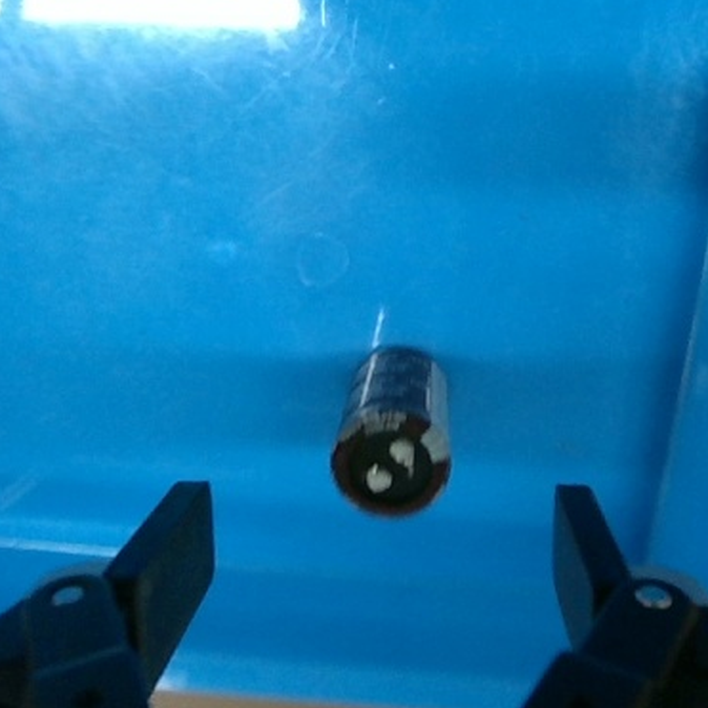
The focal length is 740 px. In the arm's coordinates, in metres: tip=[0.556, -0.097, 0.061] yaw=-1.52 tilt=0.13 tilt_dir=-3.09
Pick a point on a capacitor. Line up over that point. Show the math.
Capacitor: at (394, 455)
Where the gripper would land: (386, 488)
Error right in the picture ≈ 0.002 m
Error up in the picture ≈ 0.009 m
Picture right, in the arm's axes = (cos(yaw), sin(yaw)) = (cos(-1.52), sin(-1.52)) = (0.051, -0.999)
Picture up, in the arm's axes = (-sin(yaw), cos(yaw)) = (0.999, 0.051)
Move = error right × picture right + error up × picture up = 0.002 × (0.051, -0.999) + 0.009 × (0.999, 0.051) = (0.009, -0.002) m
Target = tip + move = (0.556, -0.097) + (0.009, -0.002) = (0.565, -0.099) m
Length of the move = √(0.009² + (-0.002)²) = 0.009 m
Lined up to begin with (within 0.02 m)? 0.009 < 0.02, so yes
